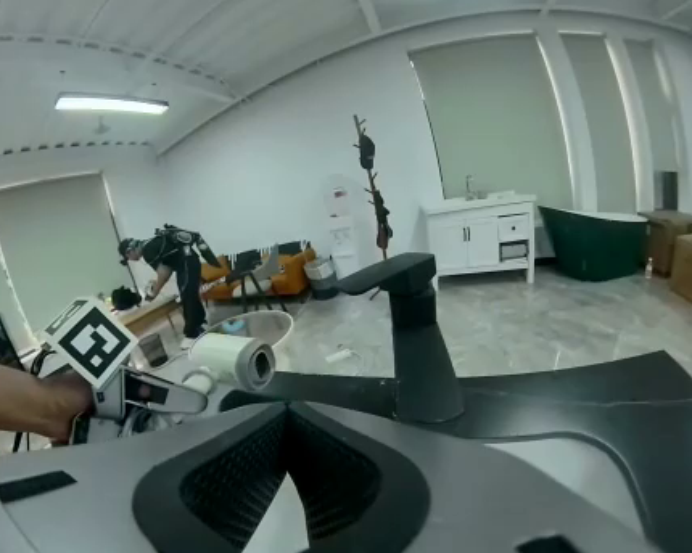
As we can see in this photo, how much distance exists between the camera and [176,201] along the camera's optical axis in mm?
3198

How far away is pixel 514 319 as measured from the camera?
5.386 feet

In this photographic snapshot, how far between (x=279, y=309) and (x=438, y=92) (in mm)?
2833

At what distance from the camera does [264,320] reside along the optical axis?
4.856ft

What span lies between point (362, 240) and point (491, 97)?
205.9 cm

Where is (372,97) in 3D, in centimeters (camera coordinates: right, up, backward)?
(34.8, 187.0, -226.6)

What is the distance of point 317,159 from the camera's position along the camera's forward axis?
2597 millimetres

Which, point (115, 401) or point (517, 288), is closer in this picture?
point (115, 401)

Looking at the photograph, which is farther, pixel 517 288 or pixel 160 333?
pixel 160 333

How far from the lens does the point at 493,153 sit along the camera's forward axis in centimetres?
224.7

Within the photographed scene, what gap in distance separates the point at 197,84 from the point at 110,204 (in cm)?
215.0

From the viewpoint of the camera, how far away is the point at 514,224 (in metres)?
1.98

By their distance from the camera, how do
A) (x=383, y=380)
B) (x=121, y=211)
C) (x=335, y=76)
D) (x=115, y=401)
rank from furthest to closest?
(x=121, y=211)
(x=335, y=76)
(x=383, y=380)
(x=115, y=401)

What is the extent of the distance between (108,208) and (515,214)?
4834 mm

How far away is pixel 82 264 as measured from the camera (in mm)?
2039

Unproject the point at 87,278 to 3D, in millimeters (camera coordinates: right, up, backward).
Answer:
(-3359, -16, -2096)

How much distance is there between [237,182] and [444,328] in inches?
114.91

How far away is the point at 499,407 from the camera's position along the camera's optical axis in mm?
248

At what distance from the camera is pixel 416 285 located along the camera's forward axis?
202 millimetres

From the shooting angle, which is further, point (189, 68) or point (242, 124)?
point (242, 124)

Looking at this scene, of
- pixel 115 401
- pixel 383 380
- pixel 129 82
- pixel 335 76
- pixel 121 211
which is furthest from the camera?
pixel 121 211

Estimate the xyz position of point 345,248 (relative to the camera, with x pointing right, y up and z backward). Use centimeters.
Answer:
(-0.5, 29.7, -258.1)

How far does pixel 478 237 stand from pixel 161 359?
120.59 inches
